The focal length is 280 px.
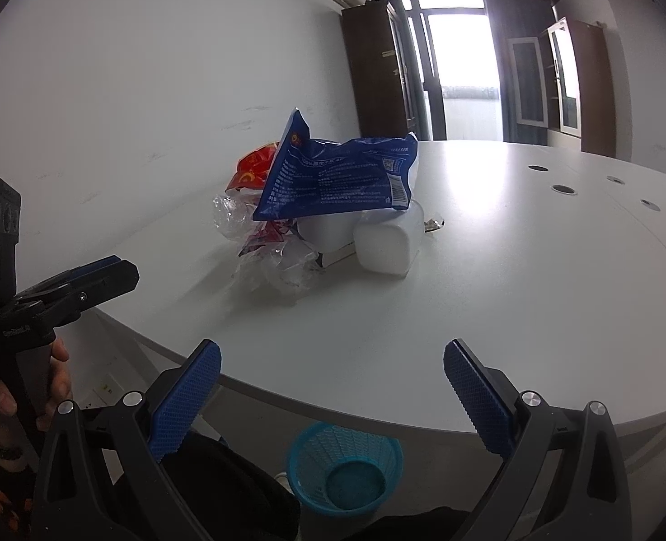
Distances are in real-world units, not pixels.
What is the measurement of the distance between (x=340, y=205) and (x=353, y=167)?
38mm

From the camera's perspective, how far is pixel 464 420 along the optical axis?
0.13m

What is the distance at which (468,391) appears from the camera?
0.288 ft

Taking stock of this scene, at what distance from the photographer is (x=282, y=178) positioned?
21.9 centimetres

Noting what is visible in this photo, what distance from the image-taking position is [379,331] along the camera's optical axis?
0.672 feet

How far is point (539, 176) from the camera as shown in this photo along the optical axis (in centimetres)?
48.0

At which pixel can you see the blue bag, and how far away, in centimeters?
(339, 183), 23.6 centimeters

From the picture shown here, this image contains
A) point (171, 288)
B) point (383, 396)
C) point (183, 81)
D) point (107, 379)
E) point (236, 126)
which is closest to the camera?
point (383, 396)

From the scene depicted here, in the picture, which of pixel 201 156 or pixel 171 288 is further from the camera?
pixel 201 156

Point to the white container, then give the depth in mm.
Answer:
[386, 246], 257 mm

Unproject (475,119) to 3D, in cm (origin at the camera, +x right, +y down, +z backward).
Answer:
(171.9, -180.0, -265.7)

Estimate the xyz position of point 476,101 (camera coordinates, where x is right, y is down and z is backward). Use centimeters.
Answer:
(170.3, -199.0, -252.3)

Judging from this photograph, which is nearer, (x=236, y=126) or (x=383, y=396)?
(x=383, y=396)

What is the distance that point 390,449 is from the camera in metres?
0.54

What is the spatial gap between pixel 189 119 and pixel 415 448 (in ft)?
4.38

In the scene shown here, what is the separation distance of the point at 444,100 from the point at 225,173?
2954mm

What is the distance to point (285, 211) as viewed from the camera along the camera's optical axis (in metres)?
0.23

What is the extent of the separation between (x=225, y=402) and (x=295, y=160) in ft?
3.40

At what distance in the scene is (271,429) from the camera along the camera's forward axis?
0.84 m
